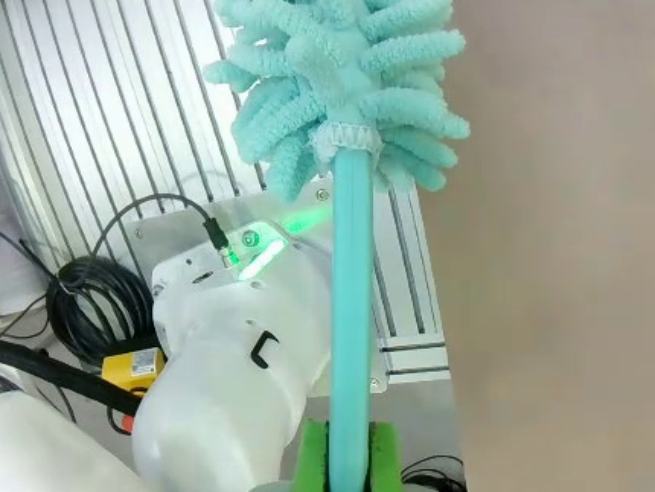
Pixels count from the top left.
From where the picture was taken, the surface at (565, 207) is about 12.7 in away.
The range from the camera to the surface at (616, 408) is 14.4 in.
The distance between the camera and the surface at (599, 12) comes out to 10.6 in.
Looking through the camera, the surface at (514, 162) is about 12.6 in away.
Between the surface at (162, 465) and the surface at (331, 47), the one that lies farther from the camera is the surface at (162, 465).
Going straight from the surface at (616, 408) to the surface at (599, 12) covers 10.8 in.
